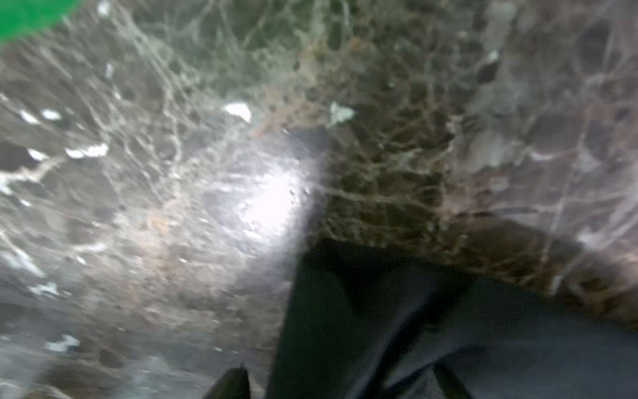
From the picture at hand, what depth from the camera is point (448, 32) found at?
67 mm

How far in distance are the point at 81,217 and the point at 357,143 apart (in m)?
0.113

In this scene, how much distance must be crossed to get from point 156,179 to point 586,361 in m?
0.158

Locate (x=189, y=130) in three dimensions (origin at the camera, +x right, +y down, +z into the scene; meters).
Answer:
(-0.039, -0.019, 0.093)

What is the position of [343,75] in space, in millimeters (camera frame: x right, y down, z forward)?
(6, -29, 76)

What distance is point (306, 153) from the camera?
0.289 feet

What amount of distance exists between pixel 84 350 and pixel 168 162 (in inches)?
5.75

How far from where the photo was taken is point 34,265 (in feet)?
0.471

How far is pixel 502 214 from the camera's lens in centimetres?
8.4

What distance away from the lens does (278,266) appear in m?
0.112

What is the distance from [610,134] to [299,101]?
77 mm

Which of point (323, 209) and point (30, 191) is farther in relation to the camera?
point (30, 191)

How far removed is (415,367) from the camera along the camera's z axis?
0.101m

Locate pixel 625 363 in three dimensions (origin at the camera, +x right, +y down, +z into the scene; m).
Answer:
(0.105, 0.052, 0.095)

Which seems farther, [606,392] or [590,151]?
[606,392]

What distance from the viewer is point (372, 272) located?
10.1cm

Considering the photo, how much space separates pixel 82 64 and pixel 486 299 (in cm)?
14.0

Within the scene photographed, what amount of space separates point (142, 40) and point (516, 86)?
0.313 ft

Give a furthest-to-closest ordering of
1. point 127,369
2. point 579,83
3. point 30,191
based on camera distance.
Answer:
point 127,369 → point 30,191 → point 579,83

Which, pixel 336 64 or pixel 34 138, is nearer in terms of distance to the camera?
pixel 336 64

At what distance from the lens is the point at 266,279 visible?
0.384 ft

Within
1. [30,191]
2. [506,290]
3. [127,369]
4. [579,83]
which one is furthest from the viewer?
[127,369]

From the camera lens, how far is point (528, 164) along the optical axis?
0.248 ft
